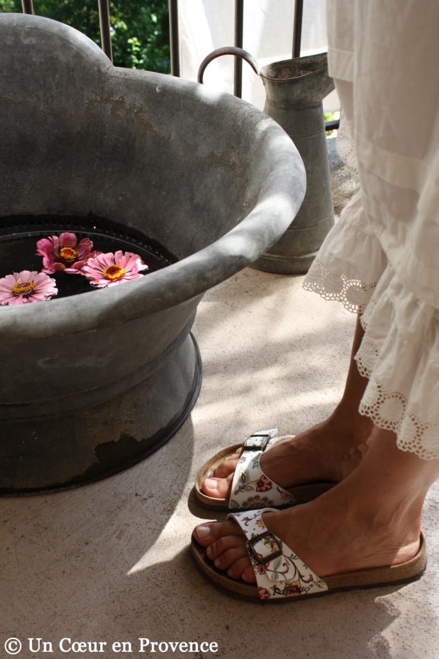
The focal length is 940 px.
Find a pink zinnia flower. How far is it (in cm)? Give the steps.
Pixel: (113, 268)
Opposite edges: (82, 273), (146, 266)
Apparent span = sqrt((146 - 82)^2 + (273 - 266)^2) = 64 px
Real span ≈ 8.1 cm
Distance from the camera = focal length * real span / apparent span = 940 * 8.1 / 64 = 119.0 cm
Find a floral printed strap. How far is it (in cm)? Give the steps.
Pixel: (276, 560)
Opposite edges: (238, 513), (302, 594)
Apparent span = sqrt((302 - 238)^2 + (594 - 513)^2) = 103 px
Real span ≈ 10.3 cm
Distance from the camera = focal length * real span / apparent span = 940 * 10.3 / 103 = 94.0 cm
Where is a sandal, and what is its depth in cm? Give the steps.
Pixel: (294, 571)
Opposite edges: (195, 557), (416, 577)
Apparent span = sqrt((416 - 195)^2 + (577 - 557)^2) = 222 px
Real span ≈ 22.3 cm
Distance from the camera = focal length * real span / apparent span = 940 * 22.3 / 222 = 94.4 cm
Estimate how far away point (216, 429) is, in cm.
114.1
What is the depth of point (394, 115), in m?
0.694
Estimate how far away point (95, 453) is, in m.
1.054
